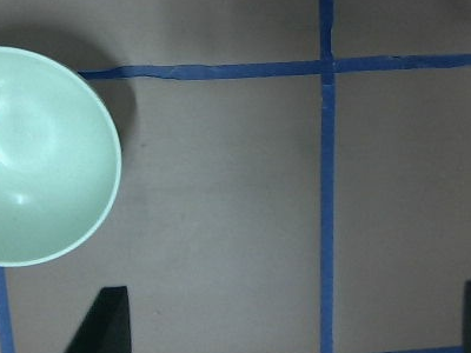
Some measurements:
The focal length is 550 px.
- how far in front of the tool tip is the green bowl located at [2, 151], along the approach
- 209 mm.
- Relative to my fingertips, how far to the side is the green bowl?
- 182 mm to the left.
